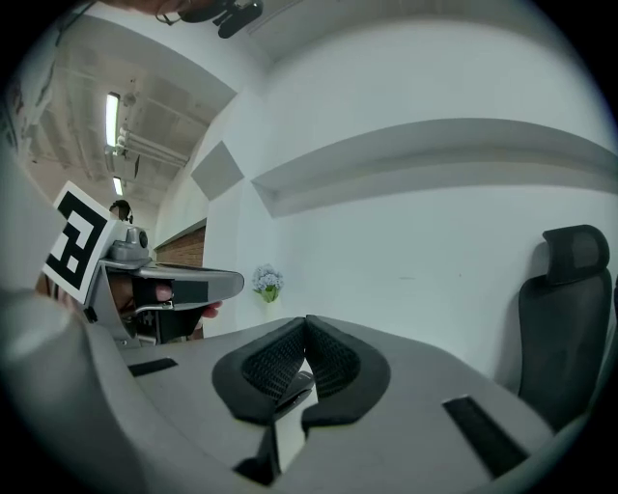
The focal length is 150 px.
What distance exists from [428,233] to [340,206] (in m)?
0.33

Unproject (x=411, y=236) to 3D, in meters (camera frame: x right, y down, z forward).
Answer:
(0.340, -0.025, 0.419)

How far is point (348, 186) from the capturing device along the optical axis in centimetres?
55.4

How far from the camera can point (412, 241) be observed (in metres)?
0.42

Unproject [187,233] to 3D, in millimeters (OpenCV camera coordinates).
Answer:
(-1518, -134, 1536)

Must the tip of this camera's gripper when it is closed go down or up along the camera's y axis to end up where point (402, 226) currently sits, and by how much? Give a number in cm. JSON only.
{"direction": "up", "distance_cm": 11.5}

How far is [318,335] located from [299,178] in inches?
26.40

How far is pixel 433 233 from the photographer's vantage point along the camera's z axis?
0.38 metres

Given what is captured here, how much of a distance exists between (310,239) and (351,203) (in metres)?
0.22

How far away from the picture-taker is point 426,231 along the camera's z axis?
1.298ft

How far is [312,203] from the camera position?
632mm

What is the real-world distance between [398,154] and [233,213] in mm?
733

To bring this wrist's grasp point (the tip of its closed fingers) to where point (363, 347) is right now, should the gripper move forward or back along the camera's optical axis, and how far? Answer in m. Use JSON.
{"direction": "back", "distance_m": 0.045}

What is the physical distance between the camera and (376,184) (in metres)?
0.50

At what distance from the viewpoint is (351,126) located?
0.39m

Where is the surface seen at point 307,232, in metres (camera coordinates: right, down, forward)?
(-0.002, -0.054, 0.626)

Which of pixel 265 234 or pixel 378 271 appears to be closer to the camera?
pixel 378 271

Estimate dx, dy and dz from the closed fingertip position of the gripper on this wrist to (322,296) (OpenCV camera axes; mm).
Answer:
(62, 153, 446)

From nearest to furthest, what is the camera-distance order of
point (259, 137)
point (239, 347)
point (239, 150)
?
point (239, 347) < point (239, 150) < point (259, 137)

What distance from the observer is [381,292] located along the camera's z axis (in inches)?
17.55

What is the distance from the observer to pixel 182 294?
0.09 meters

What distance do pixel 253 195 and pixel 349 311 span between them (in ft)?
2.13

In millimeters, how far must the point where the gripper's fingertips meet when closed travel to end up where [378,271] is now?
434

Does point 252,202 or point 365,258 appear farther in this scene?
point 252,202

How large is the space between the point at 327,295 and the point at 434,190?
542 millimetres

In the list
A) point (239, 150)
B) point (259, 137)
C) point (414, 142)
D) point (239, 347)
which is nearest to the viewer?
point (239, 347)
